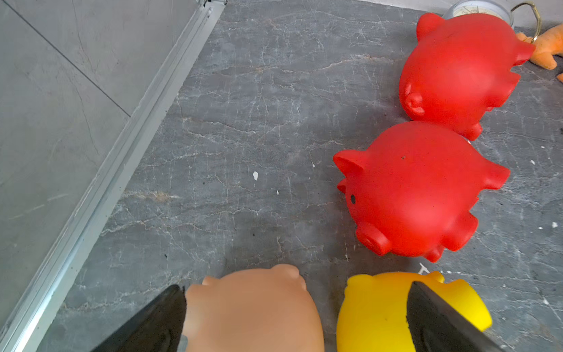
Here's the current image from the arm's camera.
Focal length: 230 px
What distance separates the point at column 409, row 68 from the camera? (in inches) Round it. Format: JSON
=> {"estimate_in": 9}
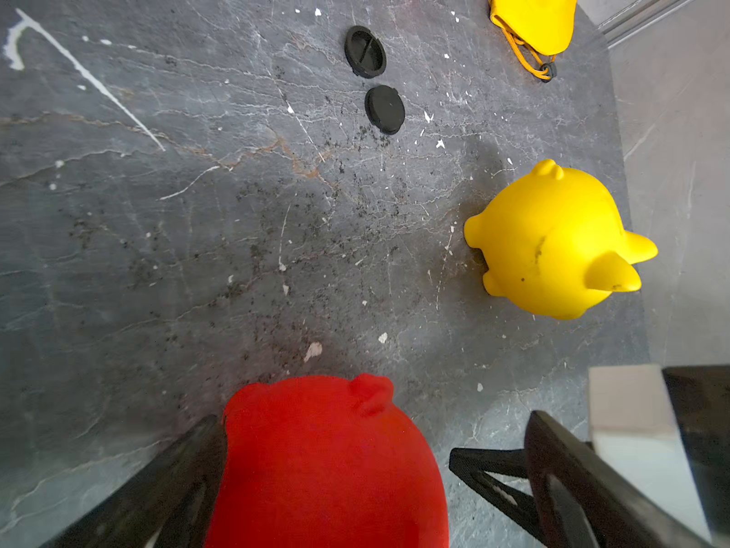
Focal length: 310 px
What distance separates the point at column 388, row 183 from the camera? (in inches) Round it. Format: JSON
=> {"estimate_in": 9}
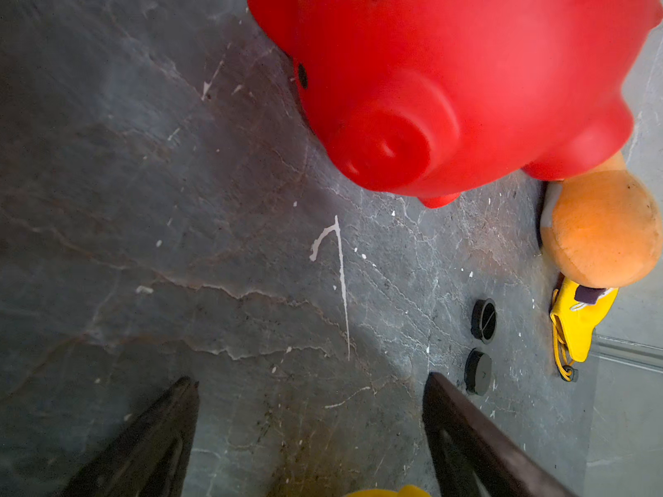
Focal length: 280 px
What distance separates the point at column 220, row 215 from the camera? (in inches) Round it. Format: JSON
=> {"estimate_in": 4}
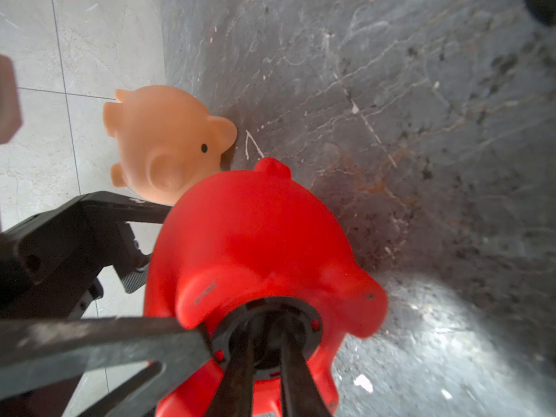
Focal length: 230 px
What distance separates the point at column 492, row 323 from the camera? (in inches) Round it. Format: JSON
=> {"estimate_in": 3}
